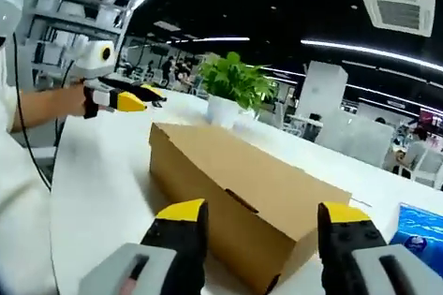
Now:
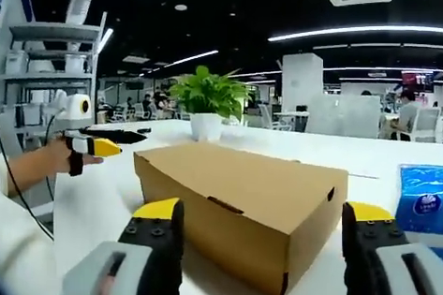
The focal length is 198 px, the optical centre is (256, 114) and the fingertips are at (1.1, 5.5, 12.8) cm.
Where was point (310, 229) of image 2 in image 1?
[308, 239]
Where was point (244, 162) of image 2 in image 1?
[259, 160]
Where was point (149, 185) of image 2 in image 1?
[159, 157]
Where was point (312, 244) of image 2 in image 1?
[305, 253]
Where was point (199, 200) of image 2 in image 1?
[213, 188]
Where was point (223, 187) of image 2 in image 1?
[236, 180]
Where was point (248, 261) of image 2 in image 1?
[246, 256]
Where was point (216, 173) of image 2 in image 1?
[233, 165]
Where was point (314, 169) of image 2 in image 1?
[318, 183]
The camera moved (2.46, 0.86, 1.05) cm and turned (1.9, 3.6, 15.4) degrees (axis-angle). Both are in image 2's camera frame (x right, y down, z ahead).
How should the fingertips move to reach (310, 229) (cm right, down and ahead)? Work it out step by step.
Match in image 1: (308, 239)
Lens distortion: too large to triangulate
Depth ≈ 13.8 cm
Right of the camera ≈ 4.4 cm
Down from the camera ≈ 9.5 cm
From the fingertips = (right, down, depth) - fingertips = (4.4, 9.5, 13.8) - (1.1, 5.5, 12.8) = (3.3, 4.0, 1.0) cm
Between the fingers? no
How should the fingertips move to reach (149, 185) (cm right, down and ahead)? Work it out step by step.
Match in image 1: (159, 157)
Lens distortion: too large to triangulate
Depth ≈ 25.3 cm
Right of the camera ≈ -16.3 cm
Down from the camera ≈ 10.8 cm
From the fingertips = (right, down, depth) - fingertips = (-16.3, 10.8, 25.3) - (1.1, 5.5, 12.8) = (-17.4, 5.3, 12.5) cm
Between the fingers? no
